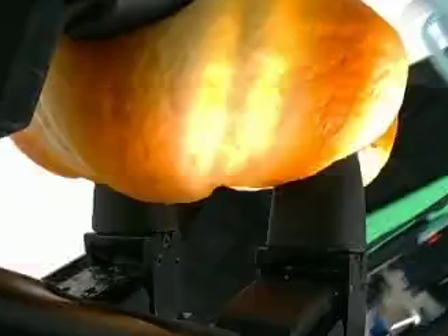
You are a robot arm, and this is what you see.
The camera is separated from the surface at 35,221 by 402 millimeters.
The distance of the surface at 430,113 from the surface at 433,23 is about 507 millimeters.
In the real scene, the surface at 434,41 and the surface at 35,221 are separated by 335 millimeters, point to point.
